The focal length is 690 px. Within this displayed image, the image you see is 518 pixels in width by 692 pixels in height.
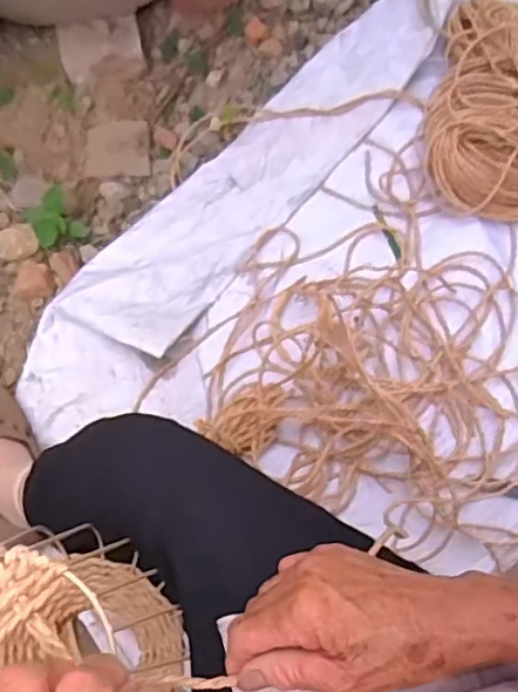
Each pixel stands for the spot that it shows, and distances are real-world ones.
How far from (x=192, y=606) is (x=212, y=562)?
0.097 feet

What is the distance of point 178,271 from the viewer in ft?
3.23

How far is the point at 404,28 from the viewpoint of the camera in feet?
3.63

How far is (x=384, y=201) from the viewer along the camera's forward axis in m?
1.05

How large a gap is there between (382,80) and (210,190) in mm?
321

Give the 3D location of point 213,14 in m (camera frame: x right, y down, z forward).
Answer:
(-0.069, -0.510, 1.182)

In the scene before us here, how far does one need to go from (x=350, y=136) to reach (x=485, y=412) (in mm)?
468

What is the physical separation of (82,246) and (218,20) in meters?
0.44

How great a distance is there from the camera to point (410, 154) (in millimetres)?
1074

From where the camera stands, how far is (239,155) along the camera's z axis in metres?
1.05

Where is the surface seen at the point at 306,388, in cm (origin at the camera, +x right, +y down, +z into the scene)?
(6.2, 6.0, 89.0)

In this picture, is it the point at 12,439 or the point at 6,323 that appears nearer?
the point at 12,439

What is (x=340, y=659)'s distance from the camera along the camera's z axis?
316 mm

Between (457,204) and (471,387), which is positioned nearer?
(471,387)

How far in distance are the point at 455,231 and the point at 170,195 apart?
1.359 feet

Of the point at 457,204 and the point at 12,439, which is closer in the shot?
the point at 12,439

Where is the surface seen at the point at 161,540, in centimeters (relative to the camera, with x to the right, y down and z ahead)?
(-6.2, 12.4, 42.4)

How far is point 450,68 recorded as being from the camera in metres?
1.12

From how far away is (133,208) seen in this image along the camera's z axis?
1.07 metres

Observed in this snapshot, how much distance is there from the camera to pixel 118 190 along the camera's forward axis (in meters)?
1.07

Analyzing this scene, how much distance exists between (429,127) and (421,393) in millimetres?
405
